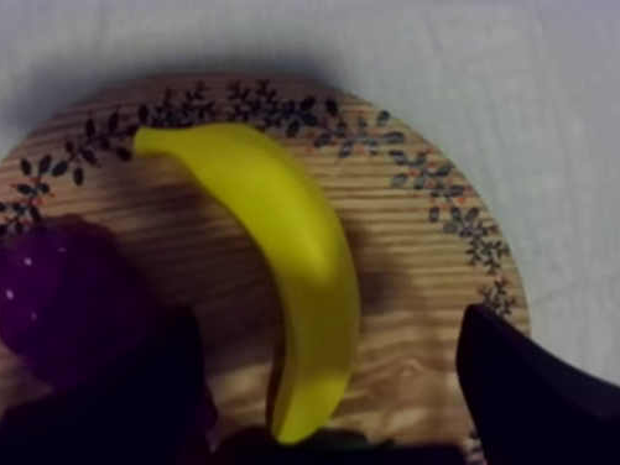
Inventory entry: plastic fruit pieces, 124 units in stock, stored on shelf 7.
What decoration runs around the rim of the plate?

A pattern of dark leafy sprigs with small reddish dots runs around the rim.

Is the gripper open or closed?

The gripper is open, with its fingers apart.

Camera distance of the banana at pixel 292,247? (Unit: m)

0.185 m

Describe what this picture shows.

A yellow banana and a bumpy purple item that looks like grapes rest on a round wood-grained plate on a pale surface, with dark gripper fingers at the lower edges.

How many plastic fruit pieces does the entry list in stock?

124 units

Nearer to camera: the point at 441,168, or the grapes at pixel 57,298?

the grapes at pixel 57,298

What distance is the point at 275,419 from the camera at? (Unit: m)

0.210 m

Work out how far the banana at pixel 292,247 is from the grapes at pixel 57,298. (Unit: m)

0.094 m

